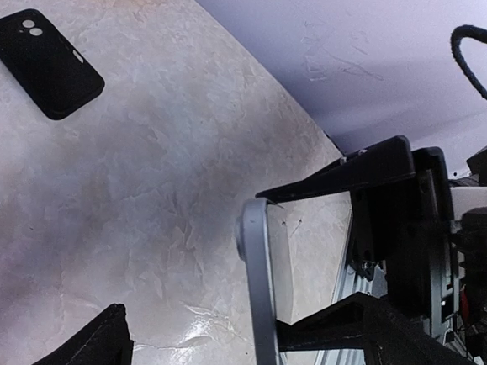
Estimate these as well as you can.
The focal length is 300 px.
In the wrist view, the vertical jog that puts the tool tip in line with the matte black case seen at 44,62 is 83 mm up.
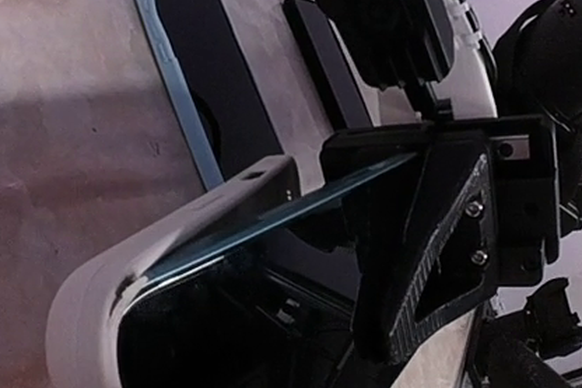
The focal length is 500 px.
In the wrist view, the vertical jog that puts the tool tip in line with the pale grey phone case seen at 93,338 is 36 mm up.
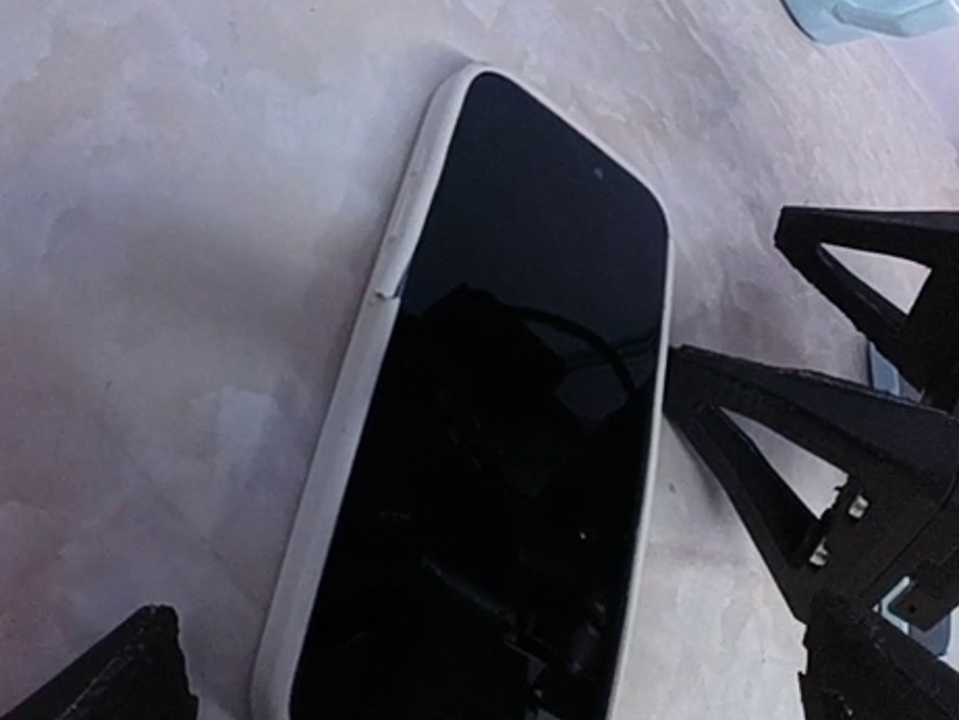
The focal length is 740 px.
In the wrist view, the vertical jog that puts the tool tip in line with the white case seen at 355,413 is 13 mm up.
